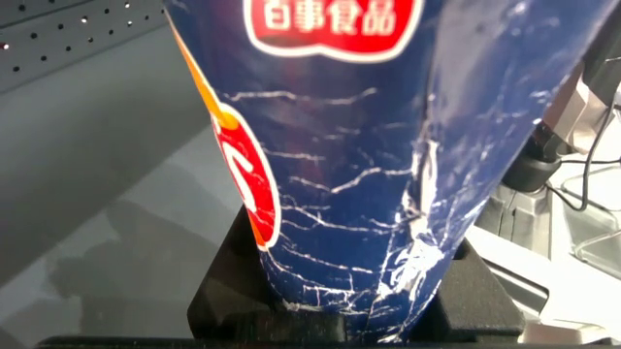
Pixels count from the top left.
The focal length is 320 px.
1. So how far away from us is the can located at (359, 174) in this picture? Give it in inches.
1.9
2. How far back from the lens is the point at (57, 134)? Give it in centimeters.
28.4
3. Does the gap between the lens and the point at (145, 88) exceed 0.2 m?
yes
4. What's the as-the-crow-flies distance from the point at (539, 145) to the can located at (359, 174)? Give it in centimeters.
51.6
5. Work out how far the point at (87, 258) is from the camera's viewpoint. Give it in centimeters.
23.4
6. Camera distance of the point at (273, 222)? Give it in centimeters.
5.9
